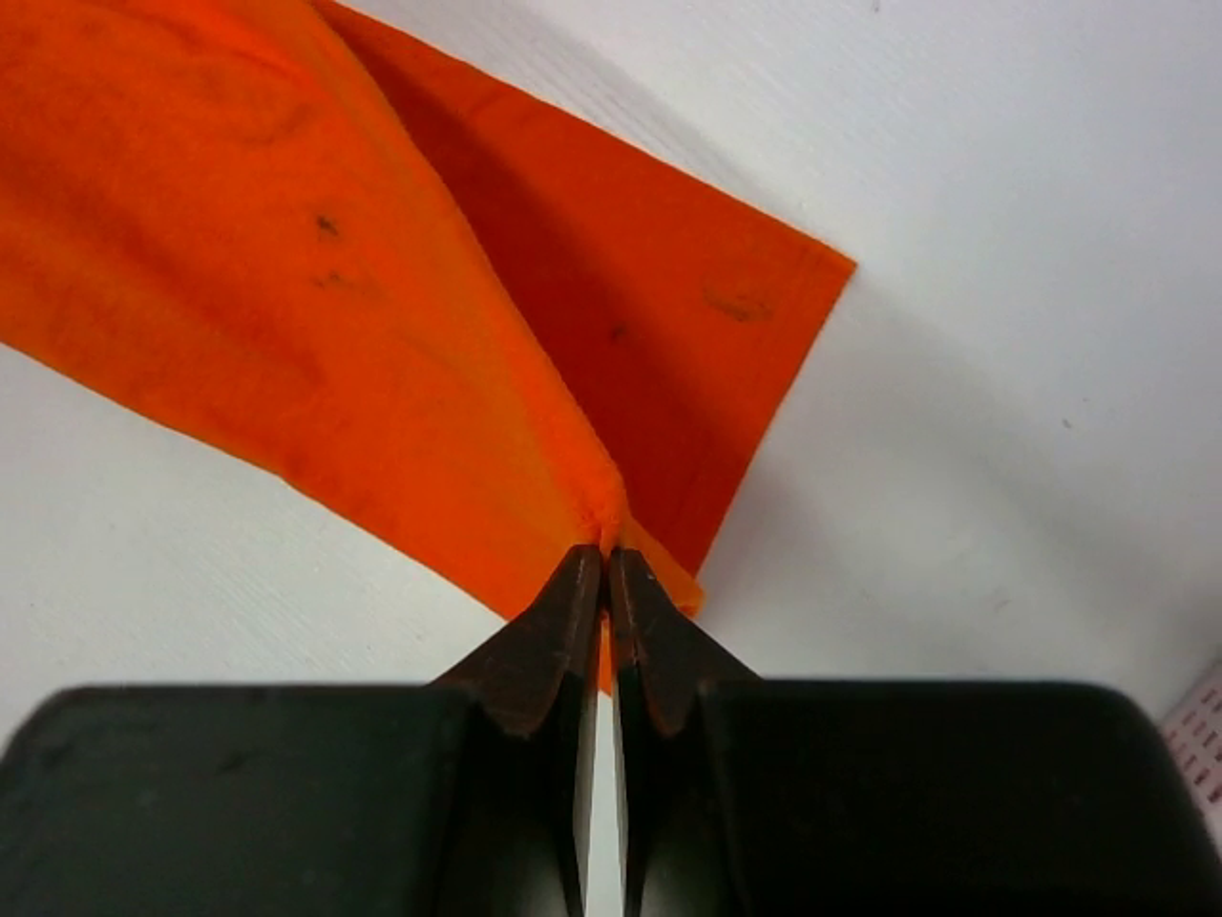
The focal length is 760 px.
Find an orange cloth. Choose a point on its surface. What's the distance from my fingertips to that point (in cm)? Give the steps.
Where the fingertips would meet: pixel (604, 560), depth ≈ 14.9 cm
Orange cloth: pixel (325, 249), depth ≈ 33.3 cm
Forward = object depth − fingertip depth = 33.3 − 14.9 = 18.4 cm
Right of the fingertips ≈ -12.4 cm
Down from the fingertips ≈ -11.2 cm
Straight-line distance = √(forward² + right² + down²) = √(18.4² + (-12.4)² + (-11.2)²) = 24.9 cm
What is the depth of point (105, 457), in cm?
38.8
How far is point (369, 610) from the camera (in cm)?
36.6
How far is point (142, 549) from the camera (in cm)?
39.1
